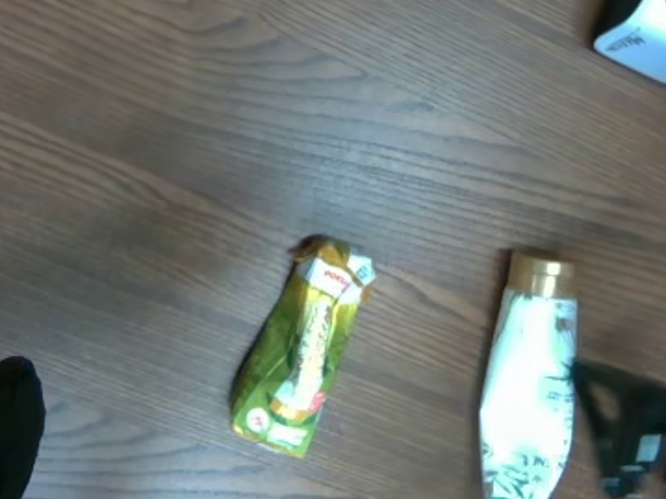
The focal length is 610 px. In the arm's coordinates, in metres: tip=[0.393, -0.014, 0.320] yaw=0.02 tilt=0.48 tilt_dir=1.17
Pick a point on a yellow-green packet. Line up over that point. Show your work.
Yellow-green packet: pixel (290, 370)
Going straight down, the gripper lands at: (247, 220)
Error right in the picture ~ 0.025 m
Error up in the picture ~ -0.091 m
Picture right, in the arm's axes = (cos(yaw), sin(yaw)) = (cos(0.02), sin(0.02)) = (1.000, 0.020)
Picture up, in the arm's axes = (-sin(yaw), cos(yaw)) = (-0.020, 1.000)
Move = error right * picture right + error up * picture up = 0.025 * (1.000, 0.020) + (-0.091) * (-0.020, 1.000) = (0.027, -0.090) m
New position = tip + move = (0.393, -0.014) + (0.027, -0.090) = (0.420, -0.104) m
Distance to move = sqrt(0.027**2 + (-0.090)**2) = 0.094 m
Lined up before the move (within 0.02 m)? 0.094 >= 0.02, so no
